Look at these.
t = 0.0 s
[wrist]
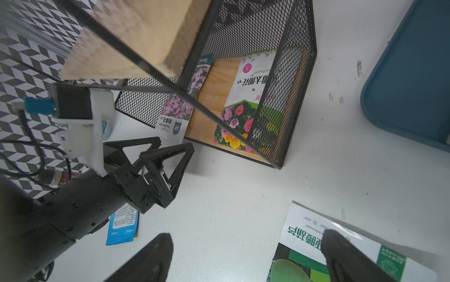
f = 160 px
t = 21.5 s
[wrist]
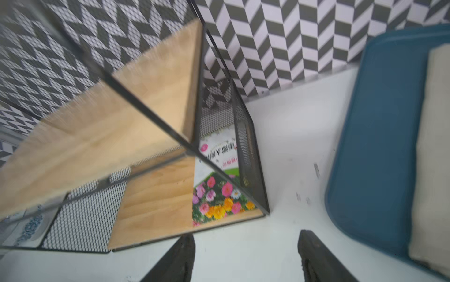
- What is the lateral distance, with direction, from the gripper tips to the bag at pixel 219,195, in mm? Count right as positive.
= -19
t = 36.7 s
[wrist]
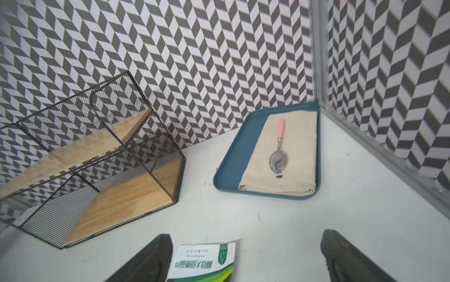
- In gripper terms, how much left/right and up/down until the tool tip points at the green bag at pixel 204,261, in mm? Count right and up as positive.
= (-42, -169)
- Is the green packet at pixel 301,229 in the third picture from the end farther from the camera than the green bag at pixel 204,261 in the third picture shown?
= nope
